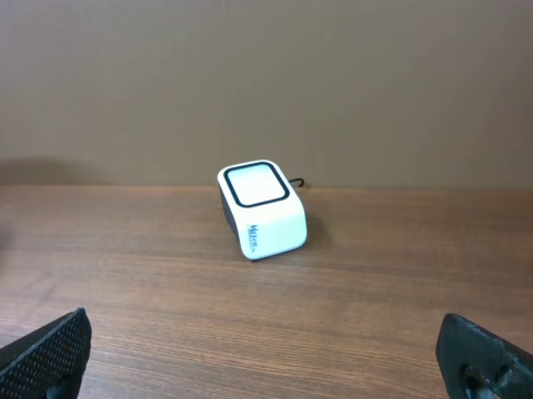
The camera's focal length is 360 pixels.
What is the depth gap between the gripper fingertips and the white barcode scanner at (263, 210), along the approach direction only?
That'd be 12.9in.
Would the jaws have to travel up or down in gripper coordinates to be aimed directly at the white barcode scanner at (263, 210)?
It's down in the gripper's frame.
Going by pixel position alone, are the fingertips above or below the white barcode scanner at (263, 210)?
The fingertips appear below the white barcode scanner at (263, 210) in the picture.
